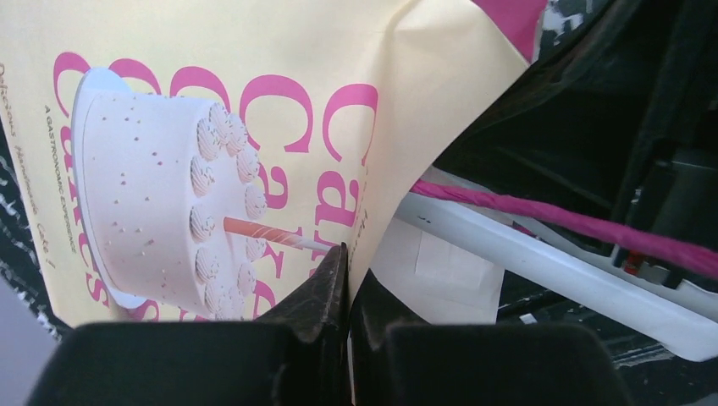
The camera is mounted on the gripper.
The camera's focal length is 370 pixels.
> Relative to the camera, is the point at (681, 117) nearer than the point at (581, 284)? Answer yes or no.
Yes
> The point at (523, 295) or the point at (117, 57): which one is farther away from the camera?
The point at (523, 295)
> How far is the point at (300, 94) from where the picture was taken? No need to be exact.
6 inches
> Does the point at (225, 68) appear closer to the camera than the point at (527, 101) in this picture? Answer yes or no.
No
